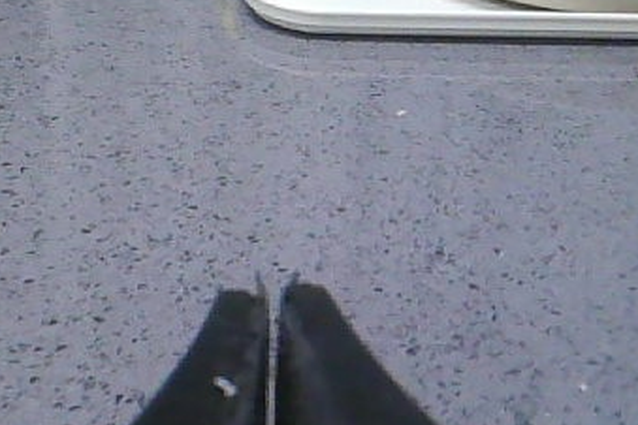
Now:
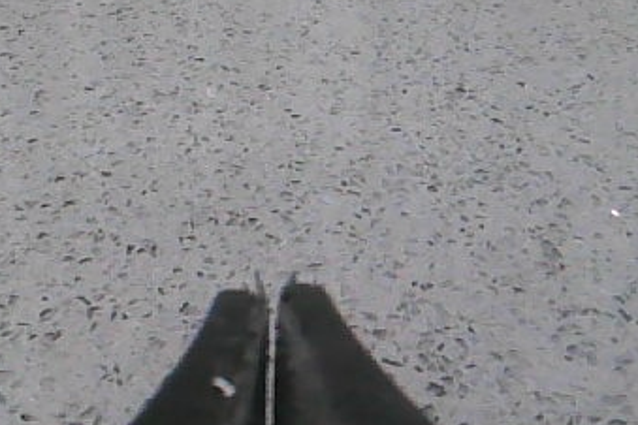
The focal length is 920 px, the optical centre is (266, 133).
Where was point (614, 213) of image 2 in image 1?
[582, 387]
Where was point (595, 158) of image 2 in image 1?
[565, 331]
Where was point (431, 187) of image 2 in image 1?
[410, 350]
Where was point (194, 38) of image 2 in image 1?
[188, 185]
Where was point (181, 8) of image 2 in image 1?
[177, 154]
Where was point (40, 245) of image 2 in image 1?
[31, 389]
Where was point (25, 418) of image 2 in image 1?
out of view
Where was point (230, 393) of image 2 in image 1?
on the gripper
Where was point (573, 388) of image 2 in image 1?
out of view
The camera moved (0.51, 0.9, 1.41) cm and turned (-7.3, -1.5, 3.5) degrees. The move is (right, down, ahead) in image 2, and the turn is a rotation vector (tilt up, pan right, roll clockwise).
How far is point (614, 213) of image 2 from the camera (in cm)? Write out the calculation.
Match in image 1: (582, 387)
Lens distortion: small
Corrected for the turn = (582, 387) rotated by (7.3, 1.5, -3.5) degrees = (612, 246)
Shift in y = 246 - 213 = 33 px
Pixels from centre = 246 - 133 = 113 px
Depth = (focal length * move down - pixels from centre * move ahead) / shift = (920 * 0.9 - 113 * 1.41) / 33 = (828 - 159.33) / 33 = 668.67 / 33 = 20.3 cm
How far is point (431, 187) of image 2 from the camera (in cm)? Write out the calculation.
Match in image 1: (410, 350)
Lens distortion: small
Corrected for the turn = (410, 350) rotated by (7.3, 1.5, -3.5) degrees = (441, 220)
Shift in y = 220 - 187 = 33 px
Pixels from centre = 220 - 133 = 87 px
Depth = (focal length * move down - pixels from centre * move ahead) / shift = (920 * 0.9 - 87 * 1.41) / 33 = (828 - 122.67) / 33 = 705.33 / 33 = 21.4 cm
